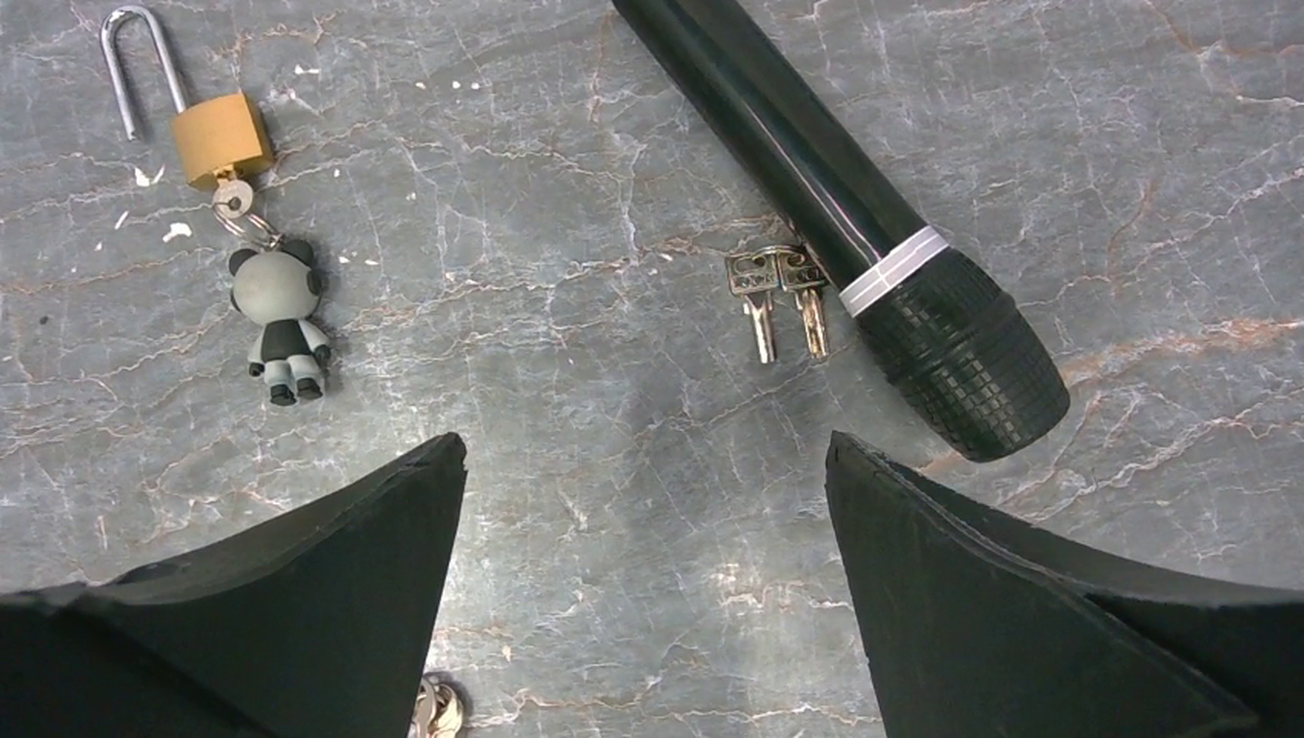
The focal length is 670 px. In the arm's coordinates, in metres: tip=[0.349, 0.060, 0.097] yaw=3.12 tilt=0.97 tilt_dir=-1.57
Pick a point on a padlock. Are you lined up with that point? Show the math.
Padlock: pixel (223, 145)
Where the gripper would land if lowered vertically: (652, 439)
Gap right in the picture: about -0.153 m
Gap up in the picture: about 0.105 m
Picture right, in the arm's axes = (cos(yaw), sin(yaw)) = (cos(3.12), sin(3.12)) = (-1.000, 0.022)
Picture up, in the arm's axes = (-sin(yaw), cos(yaw)) = (-0.022, -1.000)
Move = gap right * picture right + gap up * picture up = -0.153 * (-1.000, 0.022) + 0.105 * (-0.022, -1.000) = (0.151, -0.108) m
Goal = tip + move = (0.349, 0.060) + (0.151, -0.108) = (0.500, -0.048) m
Length of the move = sqrt(0.151^2 + (-0.108)^2) = 0.186 m
Lined up (within 0.02 m)? 0.186 >= 0.02, so no
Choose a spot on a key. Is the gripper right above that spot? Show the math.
Key: pixel (749, 268)
Where the gripper would land if lowered vertically: (652, 439)
Gap right in the picture: about 0.035 m
Gap up in the picture: about 0.062 m
Picture right, in the arm's axes = (cos(yaw), sin(yaw)) = (cos(3.12), sin(3.12)) = (-1.000, 0.022)
Picture up, in the arm's axes = (-sin(yaw), cos(yaw)) = (-0.022, -1.000)
Move = gap right * picture right + gap up * picture up = 0.035 * (-1.000, 0.022) + 0.062 * (-0.022, -1.000) = (-0.036, -0.061) m
Goal = tip + move = (0.349, 0.060) + (-0.036, -0.061) = (0.313, -0.001) m
Length of the move = sqrt((-0.036)^2 + (-0.061)^2) = 0.071 m
Lined up (within 0.02 m)? 0.071 >= 0.02, so no
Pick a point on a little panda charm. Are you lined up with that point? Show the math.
Little panda charm: pixel (279, 280)
Where the gripper would land if lowered vertically: (652, 439)
Gap right in the picture: about -0.128 m
Gap up in the picture: about 0.054 m
Picture right, in the arm's axes = (cos(yaw), sin(yaw)) = (cos(3.12), sin(3.12)) = (-1.000, 0.022)
Picture up, in the arm's axes = (-sin(yaw), cos(yaw)) = (-0.022, -1.000)
Move = gap right * picture right + gap up * picture up = -0.128 * (-1.000, 0.022) + 0.054 * (-0.022, -1.000) = (0.127, -0.057) m
Goal = tip + move = (0.349, 0.060) + (0.127, -0.057) = (0.476, 0.003) m
Length of the move = sqrt(0.127^2 + (-0.057)^2) = 0.139 m
Lined up (within 0.02 m)? 0.139 >= 0.02, so no
